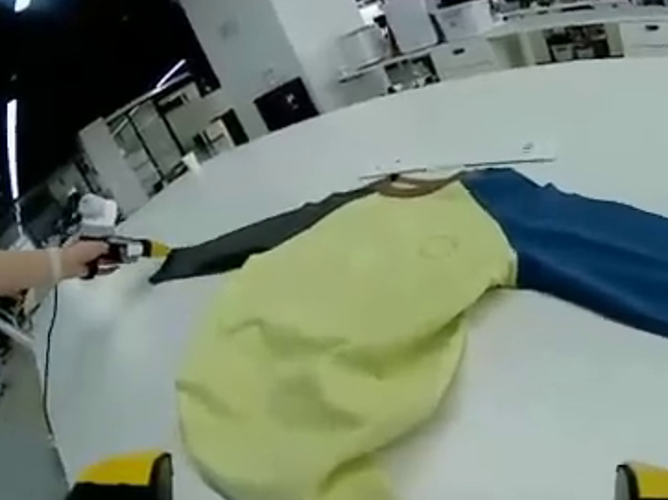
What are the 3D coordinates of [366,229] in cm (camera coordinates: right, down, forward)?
(3.2, -2.0, 38.3)

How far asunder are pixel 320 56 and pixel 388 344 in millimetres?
3089

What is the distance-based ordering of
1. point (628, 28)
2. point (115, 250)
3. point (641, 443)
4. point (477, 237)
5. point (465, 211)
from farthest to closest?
1. point (628, 28)
2. point (115, 250)
3. point (465, 211)
4. point (477, 237)
5. point (641, 443)

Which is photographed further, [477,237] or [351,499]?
[477,237]

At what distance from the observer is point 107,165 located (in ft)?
17.326

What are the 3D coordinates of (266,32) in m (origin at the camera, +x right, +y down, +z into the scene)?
(-0.588, -1.746, 2.751)

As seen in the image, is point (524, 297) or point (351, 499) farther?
point (524, 297)

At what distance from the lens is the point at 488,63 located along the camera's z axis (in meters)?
2.046

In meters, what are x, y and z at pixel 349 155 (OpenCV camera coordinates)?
(0.026, -0.174, 0.706)

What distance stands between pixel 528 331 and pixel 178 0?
436.6 centimetres

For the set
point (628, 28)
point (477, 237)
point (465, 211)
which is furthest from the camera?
point (628, 28)

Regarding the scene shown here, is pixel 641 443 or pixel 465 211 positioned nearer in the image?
pixel 641 443

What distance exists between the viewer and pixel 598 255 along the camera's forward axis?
239mm

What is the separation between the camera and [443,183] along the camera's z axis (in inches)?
16.84

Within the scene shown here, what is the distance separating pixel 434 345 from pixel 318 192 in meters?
0.414

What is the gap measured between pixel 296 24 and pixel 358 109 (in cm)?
216.5

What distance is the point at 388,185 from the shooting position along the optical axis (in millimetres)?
490

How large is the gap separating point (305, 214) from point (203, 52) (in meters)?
3.505

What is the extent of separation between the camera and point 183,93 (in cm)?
520.0

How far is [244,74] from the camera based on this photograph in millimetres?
3130

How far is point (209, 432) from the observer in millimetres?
246

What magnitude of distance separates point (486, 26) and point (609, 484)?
260.3cm

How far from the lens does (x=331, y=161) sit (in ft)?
2.394
